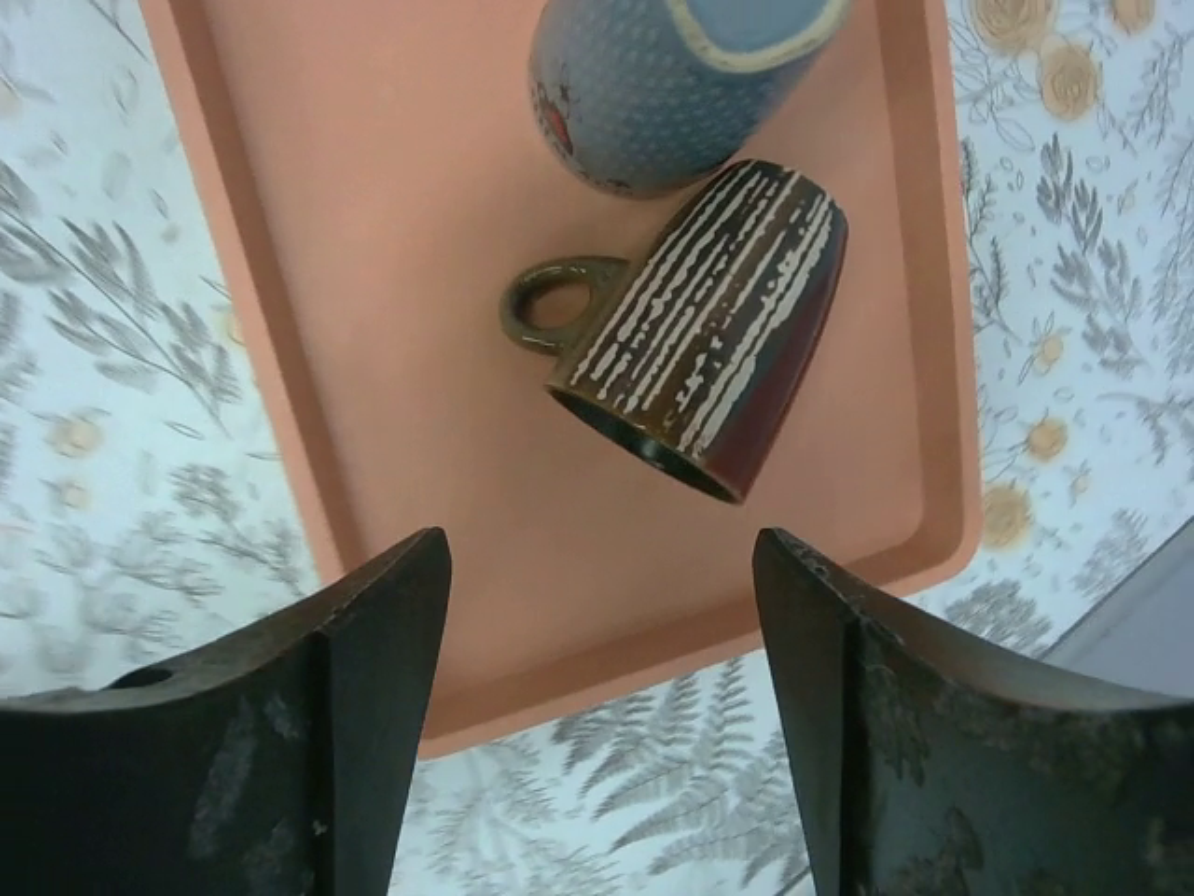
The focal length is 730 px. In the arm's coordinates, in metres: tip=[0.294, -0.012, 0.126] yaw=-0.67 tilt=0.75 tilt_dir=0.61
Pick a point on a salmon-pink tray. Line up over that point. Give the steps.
Salmon-pink tray: at (379, 182)
Going straight down, the gripper lands at: (519, 468)
Error right in the image: about -0.041 m
Error up in the image: about 0.091 m
Image right, in the arm's axes = (cos(yaw), sin(yaw)) = (cos(-0.67), sin(-0.67)) = (0.784, -0.621)
Image up, in the arm's axes = (-sin(yaw), cos(yaw)) = (0.621, 0.784)
Move = error right * image right + error up * image up = -0.041 * (0.784, -0.621) + 0.091 * (0.621, 0.784) = (0.024, 0.097) m
Target = tip + move = (0.294, -0.012) + (0.024, 0.097) = (0.318, 0.085) m
Length of the move = sqrt(0.024^2 + 0.097^2) = 0.100 m
Lined up already (within 0.02 m)? 0.100 >= 0.02, so no
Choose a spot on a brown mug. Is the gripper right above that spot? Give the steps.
Brown mug: at (685, 353)
Going straight down, the gripper lands at: (519, 468)
Error right in the image: about 0.034 m
Error up in the image: about 0.040 m
Image right, in the arm's axes = (cos(yaw), sin(yaw)) = (cos(-0.67), sin(-0.67)) = (0.784, -0.621)
Image up, in the arm's axes = (-sin(yaw), cos(yaw)) = (0.621, 0.784)
Move = error right * image right + error up * image up = 0.034 * (0.784, -0.621) + 0.040 * (0.621, 0.784) = (0.051, 0.010) m
Target = tip + move = (0.294, -0.012) + (0.051, 0.010) = (0.345, -0.002) m
Length of the move = sqrt(0.051^2 + 0.010^2) = 0.052 m
Lined up (within 0.02 m)? 0.052 >= 0.02, so no
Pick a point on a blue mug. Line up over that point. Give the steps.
Blue mug: at (648, 88)
Going straight down, the gripper lands at: (519, 468)
Error right in the image: about 0.021 m
Error up in the image: about 0.099 m
Image right, in the arm's axes = (cos(yaw), sin(yaw)) = (cos(-0.67), sin(-0.67)) = (0.784, -0.621)
Image up, in the arm's axes = (-sin(yaw), cos(yaw)) = (0.621, 0.784)
Move = error right * image right + error up * image up = 0.021 * (0.784, -0.621) + 0.099 * (0.621, 0.784) = (0.078, 0.065) m
Target = tip + move = (0.294, -0.012) + (0.078, 0.065) = (0.372, 0.053) m
Length of the move = sqrt(0.078^2 + 0.065^2) = 0.102 m
Lined up already (within 0.02 m)? 0.102 >= 0.02, so no
